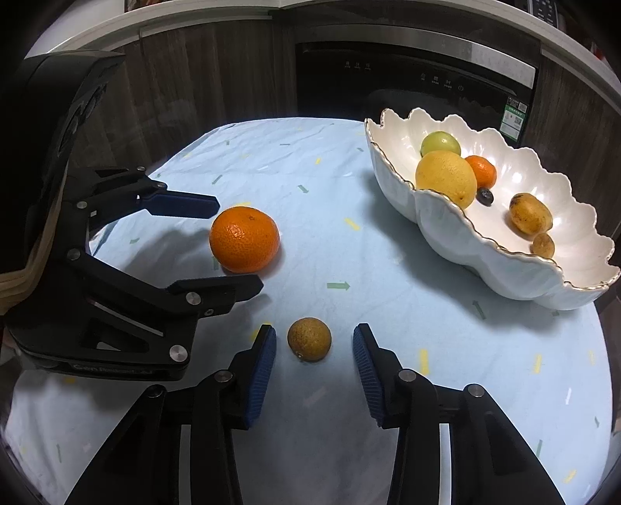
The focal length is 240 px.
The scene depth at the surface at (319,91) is 521 mm.
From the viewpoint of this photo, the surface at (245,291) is 126 mm away.
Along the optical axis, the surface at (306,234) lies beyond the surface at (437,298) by 39 mm.
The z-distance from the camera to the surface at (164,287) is 150 mm.
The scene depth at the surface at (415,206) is 132 mm.
